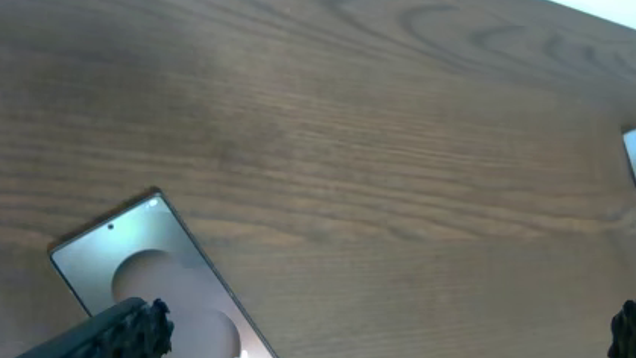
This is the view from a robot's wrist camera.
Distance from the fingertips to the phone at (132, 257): 11.3in.
